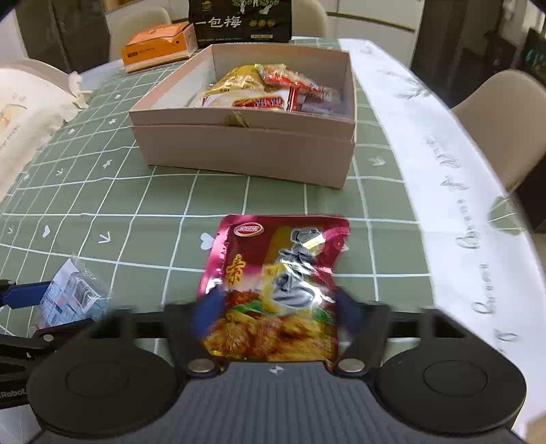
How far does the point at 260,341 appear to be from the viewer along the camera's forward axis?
0.116m

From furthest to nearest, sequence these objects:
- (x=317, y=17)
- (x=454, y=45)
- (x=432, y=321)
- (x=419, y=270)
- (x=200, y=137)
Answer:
(x=454, y=45), (x=317, y=17), (x=200, y=137), (x=419, y=270), (x=432, y=321)

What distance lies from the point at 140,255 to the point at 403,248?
0.205 m

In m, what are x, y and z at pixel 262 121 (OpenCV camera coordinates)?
(-0.009, -0.078, 0.173)

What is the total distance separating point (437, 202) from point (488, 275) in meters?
0.085

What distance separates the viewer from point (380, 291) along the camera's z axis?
16.1 centimetres

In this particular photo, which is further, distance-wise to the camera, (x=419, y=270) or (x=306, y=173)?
(x=306, y=173)

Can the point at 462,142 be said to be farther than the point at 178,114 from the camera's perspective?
Yes

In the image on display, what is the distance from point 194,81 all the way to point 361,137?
0.707 ft

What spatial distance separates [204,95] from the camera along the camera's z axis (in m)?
0.256

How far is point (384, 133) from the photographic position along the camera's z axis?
26.1 cm

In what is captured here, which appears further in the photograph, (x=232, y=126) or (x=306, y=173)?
(x=306, y=173)

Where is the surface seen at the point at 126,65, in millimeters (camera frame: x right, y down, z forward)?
(-323, -353, 393)

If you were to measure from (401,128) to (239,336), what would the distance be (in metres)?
0.289

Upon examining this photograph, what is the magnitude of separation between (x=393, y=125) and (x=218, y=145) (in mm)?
215

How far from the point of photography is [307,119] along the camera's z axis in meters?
0.165

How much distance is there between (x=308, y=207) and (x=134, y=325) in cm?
15.8

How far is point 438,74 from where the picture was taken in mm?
1926

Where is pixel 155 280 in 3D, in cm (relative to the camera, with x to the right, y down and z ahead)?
(-8.7, 3.7, 16.8)

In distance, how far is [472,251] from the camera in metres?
0.175

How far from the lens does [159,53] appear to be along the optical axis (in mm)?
388

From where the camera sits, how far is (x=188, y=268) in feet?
0.569

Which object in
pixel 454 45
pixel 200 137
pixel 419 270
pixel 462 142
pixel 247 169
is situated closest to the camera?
pixel 419 270
